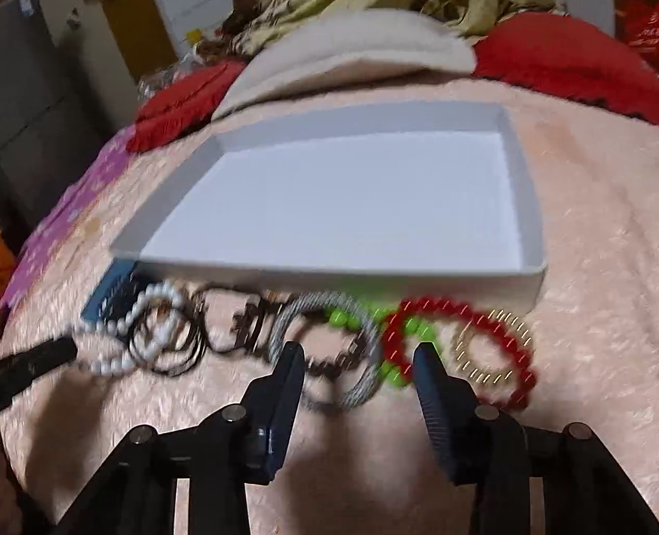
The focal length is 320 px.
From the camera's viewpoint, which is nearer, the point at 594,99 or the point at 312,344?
the point at 312,344

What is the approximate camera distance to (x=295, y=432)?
136 millimetres

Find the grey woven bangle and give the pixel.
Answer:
(334, 354)

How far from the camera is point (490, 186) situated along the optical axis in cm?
21.0

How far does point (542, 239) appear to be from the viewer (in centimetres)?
13.2

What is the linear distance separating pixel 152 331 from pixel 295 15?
3.329ft

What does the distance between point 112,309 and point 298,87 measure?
410 mm

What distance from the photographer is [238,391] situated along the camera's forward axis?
159mm

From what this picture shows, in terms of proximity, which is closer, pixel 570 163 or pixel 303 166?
pixel 570 163

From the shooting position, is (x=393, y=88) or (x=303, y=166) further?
(x=393, y=88)

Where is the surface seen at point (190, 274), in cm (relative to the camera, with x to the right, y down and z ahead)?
(-10.0, 0.5, 21.5)

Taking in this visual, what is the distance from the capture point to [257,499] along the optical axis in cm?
11.6

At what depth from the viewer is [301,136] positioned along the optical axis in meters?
0.336

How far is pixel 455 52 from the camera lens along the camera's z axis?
0.331 m

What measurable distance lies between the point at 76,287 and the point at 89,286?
3.0 centimetres

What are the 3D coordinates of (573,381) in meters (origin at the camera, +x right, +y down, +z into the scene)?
(0.110, 0.053, 0.109)

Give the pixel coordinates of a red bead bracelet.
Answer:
[392, 341]

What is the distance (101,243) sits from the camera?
0.332 metres
